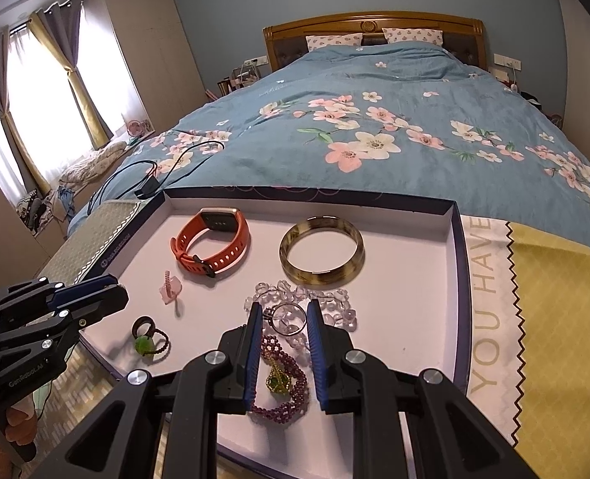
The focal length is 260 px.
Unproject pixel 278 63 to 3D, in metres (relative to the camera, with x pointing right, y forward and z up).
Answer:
(-0.121, 1.853, 1.544)

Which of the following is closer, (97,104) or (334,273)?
(334,273)

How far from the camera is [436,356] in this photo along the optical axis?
118 millimetres

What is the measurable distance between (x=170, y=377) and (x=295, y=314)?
9.6 centimetres

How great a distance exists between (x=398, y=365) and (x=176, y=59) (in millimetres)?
2945

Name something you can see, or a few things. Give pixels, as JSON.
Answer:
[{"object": "purple beaded bracelet", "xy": [281, 379]}, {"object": "clear ring", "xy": [290, 319]}]

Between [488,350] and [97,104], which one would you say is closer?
[488,350]

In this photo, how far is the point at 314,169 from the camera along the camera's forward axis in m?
0.399

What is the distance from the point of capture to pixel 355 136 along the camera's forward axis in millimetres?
451

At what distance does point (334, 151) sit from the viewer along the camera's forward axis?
16.36 inches

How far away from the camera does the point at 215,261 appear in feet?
0.616

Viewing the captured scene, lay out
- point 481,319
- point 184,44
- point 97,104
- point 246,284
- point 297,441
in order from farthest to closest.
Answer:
point 184,44, point 97,104, point 246,284, point 481,319, point 297,441

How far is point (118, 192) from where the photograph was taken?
26.01 inches

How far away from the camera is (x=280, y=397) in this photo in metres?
0.120

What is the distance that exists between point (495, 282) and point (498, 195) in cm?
25.5

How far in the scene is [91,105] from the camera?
5.075 ft

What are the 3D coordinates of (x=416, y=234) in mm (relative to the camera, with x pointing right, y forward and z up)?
(94, 182, 4)

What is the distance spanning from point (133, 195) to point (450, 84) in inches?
50.75
